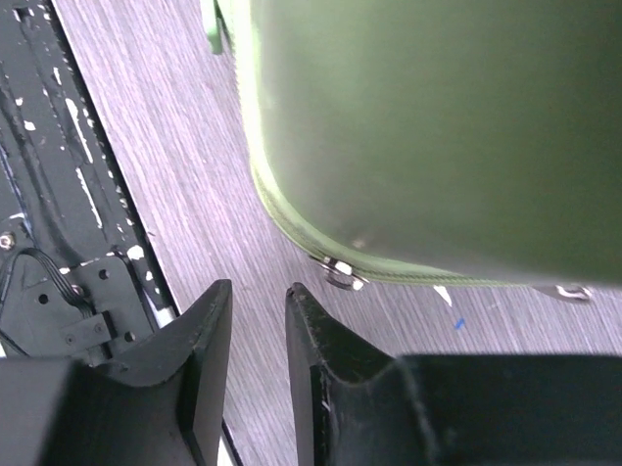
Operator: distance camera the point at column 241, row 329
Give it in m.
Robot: 0.252
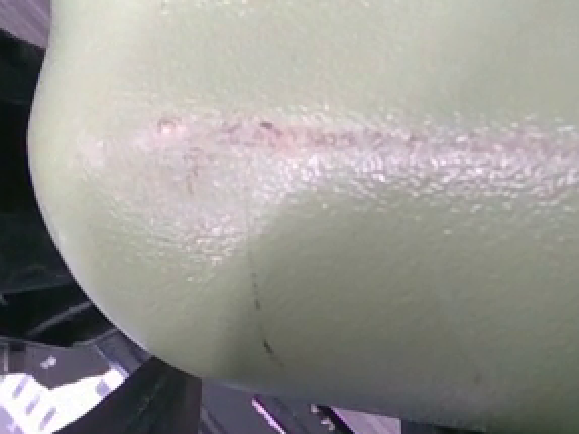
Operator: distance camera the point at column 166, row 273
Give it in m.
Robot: 0.088
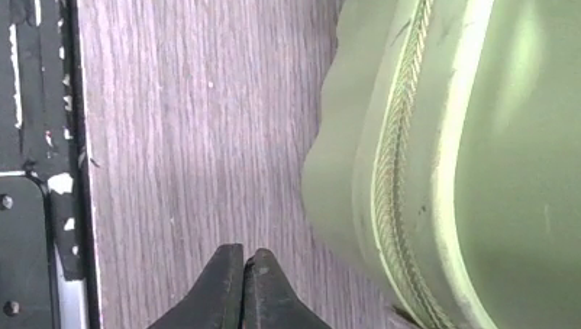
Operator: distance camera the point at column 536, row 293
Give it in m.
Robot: 0.093
